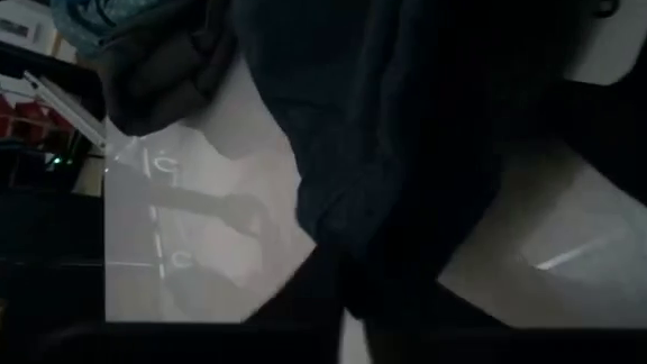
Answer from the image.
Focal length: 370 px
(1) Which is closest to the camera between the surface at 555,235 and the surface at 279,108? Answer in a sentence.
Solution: From the camera's viewpoint, the closer of the surface at 555,235 and the surface at 279,108 is the surface at 555,235.
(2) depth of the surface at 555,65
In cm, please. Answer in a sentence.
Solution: Seen from the camera, the surface at 555,65 lies at a depth of 9.8 cm.
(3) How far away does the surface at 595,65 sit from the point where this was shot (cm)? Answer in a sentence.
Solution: From where the picture was taken, the surface at 595,65 is about 9.1 cm away.
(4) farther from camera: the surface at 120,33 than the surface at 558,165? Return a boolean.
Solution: true
